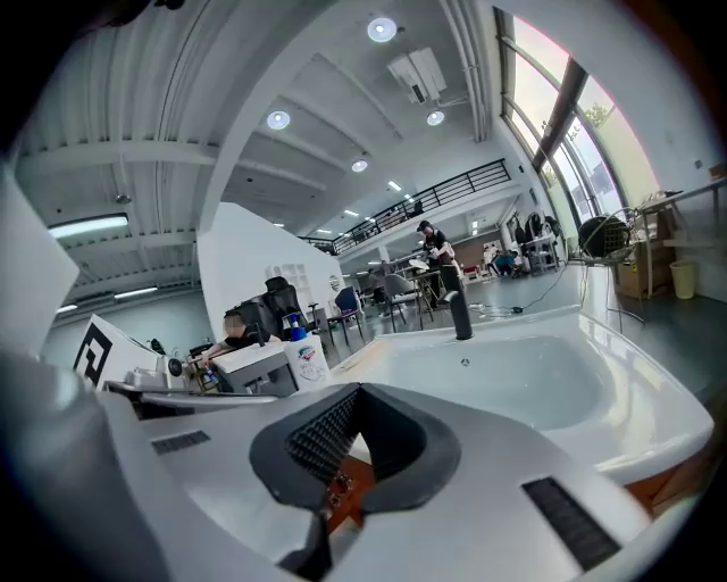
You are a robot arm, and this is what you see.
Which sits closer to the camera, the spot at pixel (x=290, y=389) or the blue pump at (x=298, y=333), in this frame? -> The blue pump at (x=298, y=333).
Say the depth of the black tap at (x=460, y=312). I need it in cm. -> 36.6cm.
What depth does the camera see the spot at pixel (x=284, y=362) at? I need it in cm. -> 91.4cm.
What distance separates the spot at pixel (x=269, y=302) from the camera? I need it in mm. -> 2039mm.
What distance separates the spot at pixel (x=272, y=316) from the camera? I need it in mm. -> 2114mm.
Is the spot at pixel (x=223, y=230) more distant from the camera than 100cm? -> Yes.
